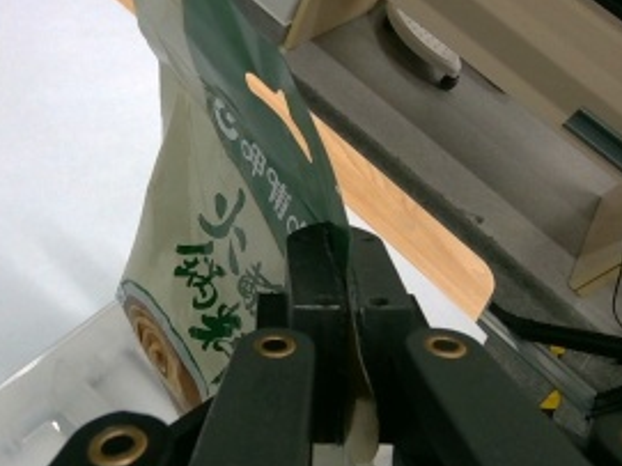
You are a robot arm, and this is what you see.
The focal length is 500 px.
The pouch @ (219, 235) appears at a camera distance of 15.2 cm.
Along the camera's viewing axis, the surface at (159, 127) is 38.6 cm out.
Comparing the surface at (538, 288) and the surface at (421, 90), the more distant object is the surface at (421, 90).
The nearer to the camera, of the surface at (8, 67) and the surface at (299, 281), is the surface at (299, 281).
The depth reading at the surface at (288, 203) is 11.5 cm.
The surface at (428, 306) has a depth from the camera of 39.5 cm.
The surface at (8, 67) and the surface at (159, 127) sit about 11.9 cm from each other.
